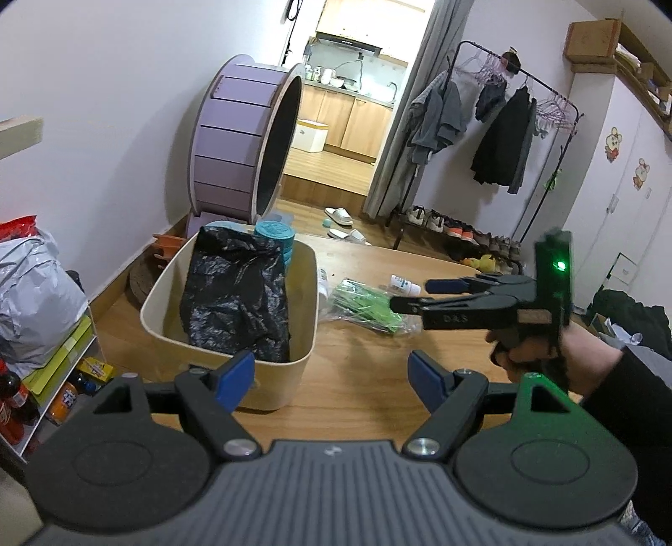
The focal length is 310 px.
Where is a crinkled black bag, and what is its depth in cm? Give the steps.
Pixel: (234, 298)
Endpoints: (185, 283), (287, 301)
Span in the image = √((287 - 185)² + (301 - 283)²) = 104 px
True span ≈ 9.2 cm
Distance = focal length × true span / span in the image = 310 × 9.2 / 104 = 27.4 cm
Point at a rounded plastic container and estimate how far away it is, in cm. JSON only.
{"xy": [276, 381], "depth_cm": 21.6}
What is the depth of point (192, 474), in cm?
4.9
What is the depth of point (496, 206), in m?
2.13
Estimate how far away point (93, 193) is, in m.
0.68
